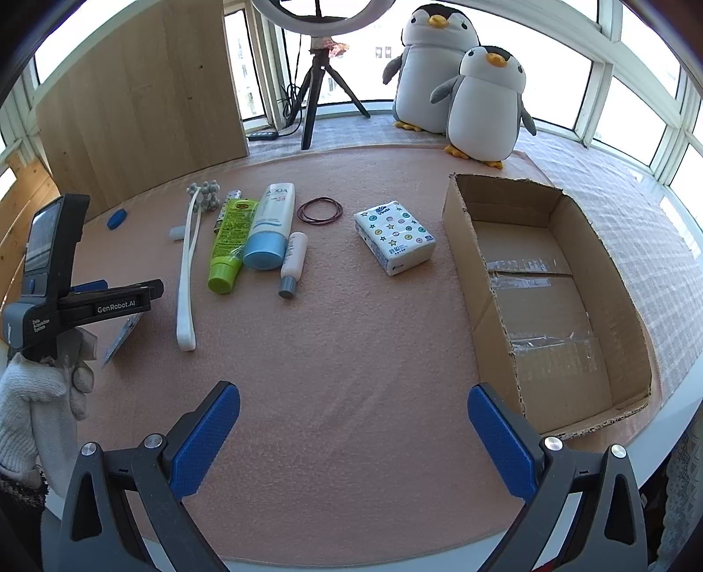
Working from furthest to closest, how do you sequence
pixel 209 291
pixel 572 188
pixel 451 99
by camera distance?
pixel 572 188 > pixel 451 99 > pixel 209 291

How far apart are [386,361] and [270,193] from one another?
0.245 metres

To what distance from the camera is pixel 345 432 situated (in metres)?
0.190

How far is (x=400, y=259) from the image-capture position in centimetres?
24.6

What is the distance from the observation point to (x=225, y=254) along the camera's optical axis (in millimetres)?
263

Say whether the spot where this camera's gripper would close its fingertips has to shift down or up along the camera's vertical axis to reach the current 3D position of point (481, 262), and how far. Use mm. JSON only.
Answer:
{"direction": "up", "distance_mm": 69}

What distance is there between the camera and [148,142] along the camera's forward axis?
0.347m

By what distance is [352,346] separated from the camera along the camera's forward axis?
0.744ft

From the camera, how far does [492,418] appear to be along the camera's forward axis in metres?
0.083

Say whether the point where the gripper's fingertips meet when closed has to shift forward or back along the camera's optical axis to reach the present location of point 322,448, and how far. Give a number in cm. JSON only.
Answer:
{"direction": "forward", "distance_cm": 5.5}

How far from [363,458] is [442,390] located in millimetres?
82

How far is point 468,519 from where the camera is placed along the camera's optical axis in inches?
5.71

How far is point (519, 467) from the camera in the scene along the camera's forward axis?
0.060 meters

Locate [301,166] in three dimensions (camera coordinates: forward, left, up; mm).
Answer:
(382, 81, 218)

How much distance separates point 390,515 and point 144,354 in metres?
0.285

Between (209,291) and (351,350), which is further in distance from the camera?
(209,291)

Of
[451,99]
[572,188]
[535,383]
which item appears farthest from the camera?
[572,188]

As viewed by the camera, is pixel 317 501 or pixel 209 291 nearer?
pixel 317 501

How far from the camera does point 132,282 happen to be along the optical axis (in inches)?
11.24

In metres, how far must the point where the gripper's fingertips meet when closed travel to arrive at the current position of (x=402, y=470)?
0.102

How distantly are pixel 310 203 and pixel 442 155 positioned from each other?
246 mm

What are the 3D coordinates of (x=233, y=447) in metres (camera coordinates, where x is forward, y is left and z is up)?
(0.184, 0.097, -0.115)

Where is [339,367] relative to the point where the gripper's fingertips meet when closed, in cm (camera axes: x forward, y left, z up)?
(8.9, 1.2, -1.4)

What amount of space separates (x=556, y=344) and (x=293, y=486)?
0.867 ft

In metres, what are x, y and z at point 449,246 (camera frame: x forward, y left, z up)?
(0.279, -0.105, 0.065)

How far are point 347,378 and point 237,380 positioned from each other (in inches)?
3.82

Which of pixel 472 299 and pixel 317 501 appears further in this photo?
pixel 472 299
